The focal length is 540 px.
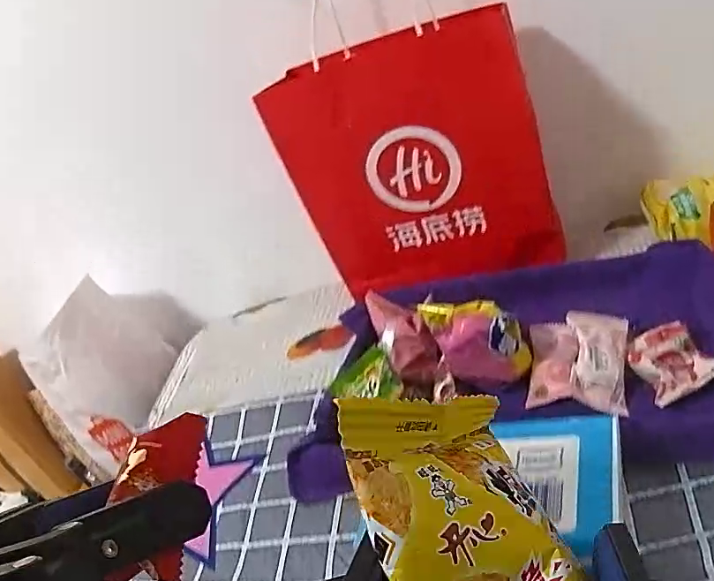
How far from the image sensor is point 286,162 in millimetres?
499

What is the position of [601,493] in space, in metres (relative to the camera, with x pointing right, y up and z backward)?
(0.127, -0.106, -0.250)

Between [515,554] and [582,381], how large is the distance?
11.35 inches

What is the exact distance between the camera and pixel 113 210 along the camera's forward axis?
0.708m

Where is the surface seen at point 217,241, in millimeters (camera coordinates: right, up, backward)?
(-187, 69, -707)

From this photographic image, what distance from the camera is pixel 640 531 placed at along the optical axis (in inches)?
10.75

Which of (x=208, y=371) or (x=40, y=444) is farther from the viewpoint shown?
(x=40, y=444)

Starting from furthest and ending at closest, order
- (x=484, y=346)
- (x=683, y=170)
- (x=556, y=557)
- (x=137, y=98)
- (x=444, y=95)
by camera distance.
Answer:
(x=137, y=98), (x=683, y=170), (x=444, y=95), (x=484, y=346), (x=556, y=557)

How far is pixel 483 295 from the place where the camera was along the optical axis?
0.510 m

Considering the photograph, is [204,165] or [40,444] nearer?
[204,165]

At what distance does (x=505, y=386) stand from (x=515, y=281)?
0.122 metres

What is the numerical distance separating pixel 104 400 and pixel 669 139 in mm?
779

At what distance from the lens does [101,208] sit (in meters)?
0.709

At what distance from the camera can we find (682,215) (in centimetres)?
45.3

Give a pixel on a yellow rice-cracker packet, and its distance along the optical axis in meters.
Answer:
(479, 575), 0.091 meters

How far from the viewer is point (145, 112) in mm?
623

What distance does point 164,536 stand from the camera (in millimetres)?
142

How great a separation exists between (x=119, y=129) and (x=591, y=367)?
620 millimetres
